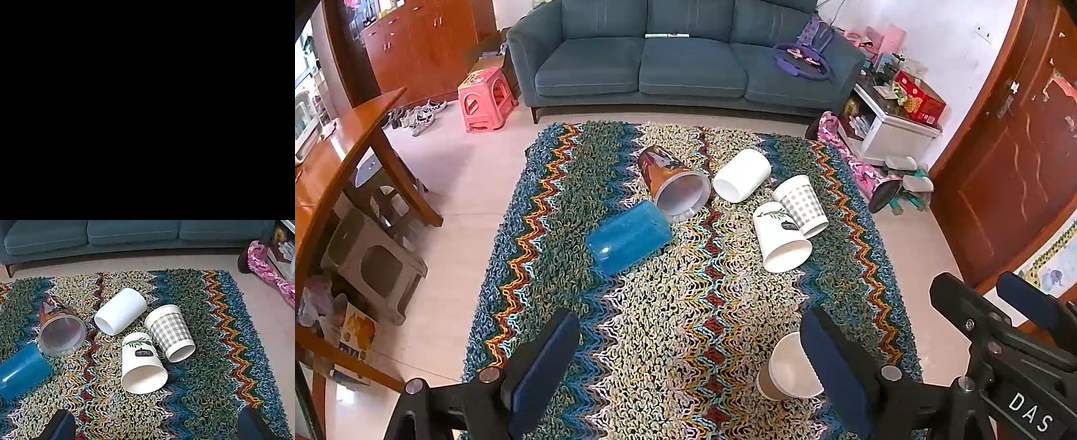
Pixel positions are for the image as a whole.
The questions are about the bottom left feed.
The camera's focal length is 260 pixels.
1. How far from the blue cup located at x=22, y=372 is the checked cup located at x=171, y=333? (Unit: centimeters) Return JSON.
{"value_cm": 26.2}
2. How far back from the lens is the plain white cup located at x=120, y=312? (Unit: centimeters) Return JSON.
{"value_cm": 47.7}
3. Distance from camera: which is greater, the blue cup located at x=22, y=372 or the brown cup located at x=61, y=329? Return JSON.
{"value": "brown cup"}
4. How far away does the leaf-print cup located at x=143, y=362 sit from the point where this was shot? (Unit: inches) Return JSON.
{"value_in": 14.8}
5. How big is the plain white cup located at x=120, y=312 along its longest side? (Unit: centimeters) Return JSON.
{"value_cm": 10.3}
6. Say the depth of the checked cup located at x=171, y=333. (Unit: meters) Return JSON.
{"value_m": 0.435}
